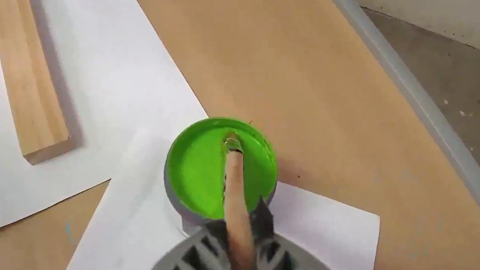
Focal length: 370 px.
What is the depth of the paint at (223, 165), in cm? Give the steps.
True size ≈ 7.1 cm
Edges: (164, 183), (274, 151)
Size in pixels = √((274 - 164)² + (183 - 151)²) = 115 px
Depth = focal length × true size / size in pixels = 370 × 7.1 / 115 = 22.8 cm
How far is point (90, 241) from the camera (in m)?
0.269
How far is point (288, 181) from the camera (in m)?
0.310
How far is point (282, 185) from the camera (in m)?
0.308
